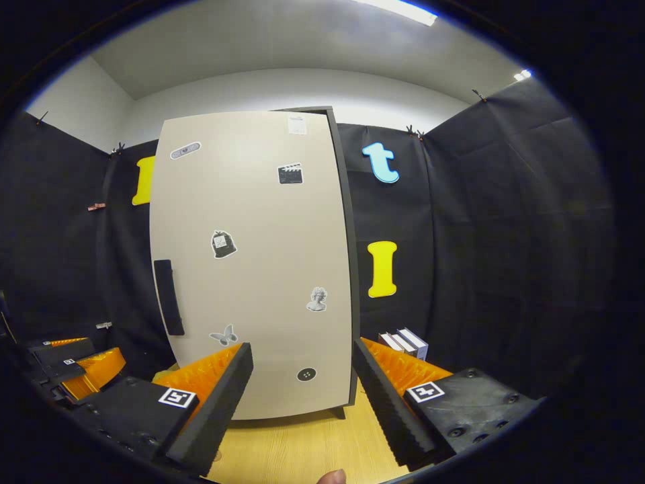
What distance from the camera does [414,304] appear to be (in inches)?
44.56

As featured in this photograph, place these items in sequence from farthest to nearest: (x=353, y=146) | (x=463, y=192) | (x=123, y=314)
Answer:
(x=353, y=146) → (x=463, y=192) → (x=123, y=314)

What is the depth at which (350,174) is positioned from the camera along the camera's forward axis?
1.110 metres

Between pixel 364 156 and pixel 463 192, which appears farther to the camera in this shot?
pixel 364 156

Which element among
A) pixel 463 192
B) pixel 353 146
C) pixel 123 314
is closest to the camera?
pixel 123 314

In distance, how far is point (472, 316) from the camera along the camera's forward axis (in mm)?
823

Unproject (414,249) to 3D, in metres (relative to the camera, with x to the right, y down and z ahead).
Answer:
(0.524, 0.046, 1.145)

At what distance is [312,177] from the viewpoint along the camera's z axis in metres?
0.401

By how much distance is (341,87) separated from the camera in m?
1.212

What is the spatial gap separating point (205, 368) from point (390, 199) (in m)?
1.192

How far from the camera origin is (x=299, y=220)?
1.261ft

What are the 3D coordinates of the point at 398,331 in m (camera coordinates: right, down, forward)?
(0.291, 0.369, 0.702)

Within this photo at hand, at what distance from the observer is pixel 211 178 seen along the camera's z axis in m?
0.323

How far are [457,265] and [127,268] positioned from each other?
1.534m

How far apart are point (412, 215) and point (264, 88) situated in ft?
4.183

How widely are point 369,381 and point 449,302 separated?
3.806 ft

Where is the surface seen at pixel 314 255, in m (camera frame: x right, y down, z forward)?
(-0.015, 0.027, 0.391)

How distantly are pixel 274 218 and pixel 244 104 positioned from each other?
111.7 cm

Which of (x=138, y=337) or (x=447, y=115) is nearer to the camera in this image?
(x=138, y=337)

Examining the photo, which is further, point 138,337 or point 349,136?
point 349,136

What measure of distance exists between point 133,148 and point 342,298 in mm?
1155

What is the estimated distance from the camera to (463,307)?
89.5 cm

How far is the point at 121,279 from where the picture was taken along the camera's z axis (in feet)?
1.857
